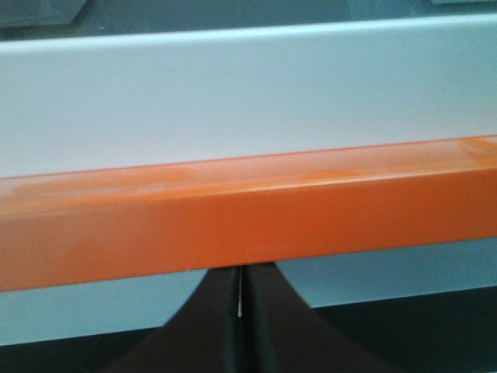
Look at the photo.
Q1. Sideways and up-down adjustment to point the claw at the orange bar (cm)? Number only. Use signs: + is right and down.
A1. [0.2, -2.4]

